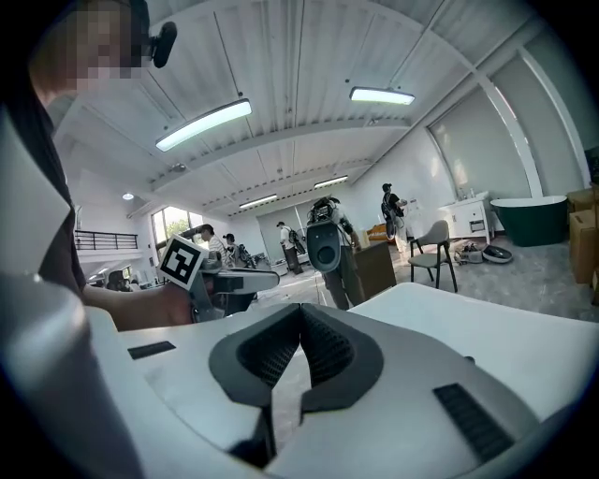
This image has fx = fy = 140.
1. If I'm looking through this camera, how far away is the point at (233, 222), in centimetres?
roughly 495.4 cm
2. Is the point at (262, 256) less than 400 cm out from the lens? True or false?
false
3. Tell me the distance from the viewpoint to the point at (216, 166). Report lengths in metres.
roughly 2.441 m
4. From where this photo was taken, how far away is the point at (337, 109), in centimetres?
roughly 192.1 cm
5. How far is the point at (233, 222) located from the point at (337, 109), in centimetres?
roughly 465.2 cm
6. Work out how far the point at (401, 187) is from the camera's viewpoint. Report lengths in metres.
roughly 3.529 m
